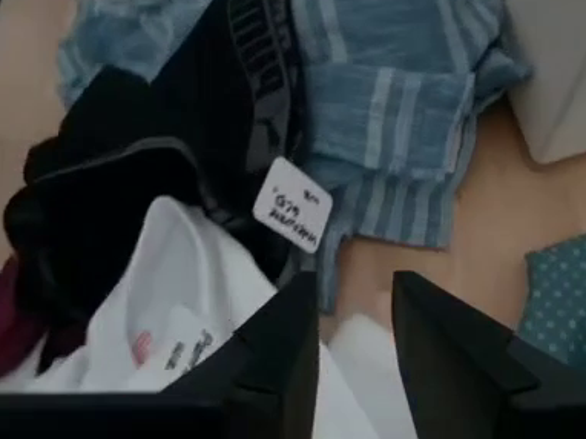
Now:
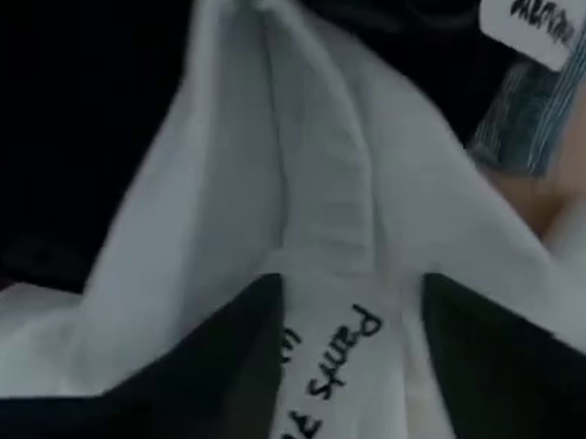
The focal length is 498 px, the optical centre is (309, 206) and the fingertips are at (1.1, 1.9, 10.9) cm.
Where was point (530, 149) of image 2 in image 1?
[323, 297]
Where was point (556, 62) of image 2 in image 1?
[309, 248]
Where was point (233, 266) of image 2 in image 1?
[159, 314]
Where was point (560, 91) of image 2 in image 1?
[326, 267]
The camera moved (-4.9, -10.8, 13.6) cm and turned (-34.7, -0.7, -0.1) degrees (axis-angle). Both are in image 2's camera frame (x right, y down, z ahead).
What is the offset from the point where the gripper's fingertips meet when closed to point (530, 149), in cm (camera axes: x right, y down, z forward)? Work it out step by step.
Same point in image 1: (323, 297)
Lens distortion: small
Without the rotation = (323, 297) rotated by (34.7, 0.7, 0.1) degrees = (331, -19)
Disparity in x = 331 − 530 = -199 px
Pixels from centre = 331 − 309 = 22 px
Depth = (focal length × move right − pixels from centre × move ahead) / disparity = (498 × (-4.9) − 22 × 13.6) / (-199) = (-2440.2 − 299.2) / (-199) = -2739.4 / (-199) = 13.8 cm
Right of the camera = (x − centre x) × depth / focal length = (530 − 309) × 13.8 / 498 = 6.1 cm
Down from the camera = (y − centre y) × depth / focal length = (149 − 206) × 13.8 / 498 = -1.6 cm
Offset = (right, down, depth) − fingertips = (6.1, -1.6, 13.8) − (1.1, 1.9, 10.9) = (5.0, -3.5, 2.9) cm
Between the fingers? no
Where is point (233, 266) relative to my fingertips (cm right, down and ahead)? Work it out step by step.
Same point in image 1: (159, 314)
Lens distortion: small
Without the rotation = (159, 314) rotated by (34.7, 0.7, 0.1) degrees = (157, 0)
Disparity in y = 0 − 266 = -266 px
Pixels from centre = 0 − 206 = -206 px
Depth = (focal length × move down − pixels from centre × move ahead) / disparity = (498 × (-10.8) − (-206) × 13.6) / (-266) = (-5378.4 − (-2801.6)) / (-266) = -2576.8 / (-266) = 9.7 cm
Right of the camera = (x − centre x) × depth / focal length = (233 − 309) × 9.7 / 498 = -1.5 cm
Down from the camera = (y − centre y) × depth / focal length = (266 − 206) × 9.7 / 498 = 1.2 cm
Offset = (right, down, depth) − fingertips = (-1.5, 1.2, 9.7) − (1.1, 1.9, 10.9) = (-2.6, -0.7, -1.2) cm
Between the fingers? maybe
